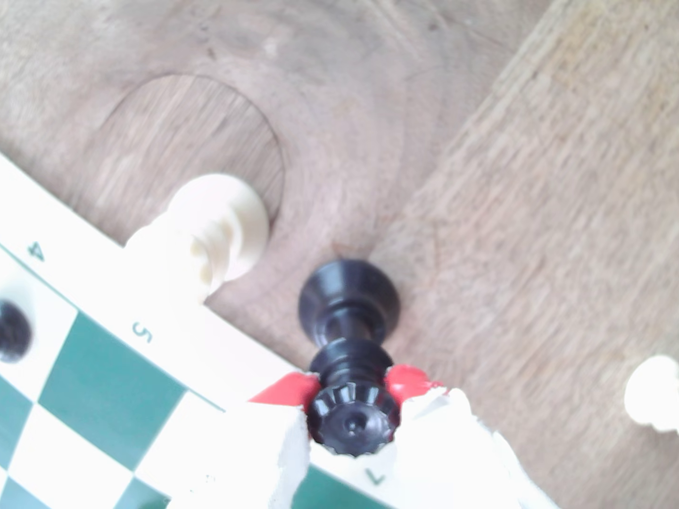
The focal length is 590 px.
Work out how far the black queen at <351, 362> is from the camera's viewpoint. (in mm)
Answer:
It's roughly 112 mm from the lens.
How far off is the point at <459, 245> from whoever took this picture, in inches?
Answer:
Somewhere near 5.7 in.
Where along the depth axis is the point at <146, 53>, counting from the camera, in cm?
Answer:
Close to 13.5 cm.
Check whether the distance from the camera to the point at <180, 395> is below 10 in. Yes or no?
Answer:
yes
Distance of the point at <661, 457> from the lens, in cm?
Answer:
15.6 cm, roughly.
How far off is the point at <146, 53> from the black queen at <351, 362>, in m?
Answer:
About 0.093 m apart.
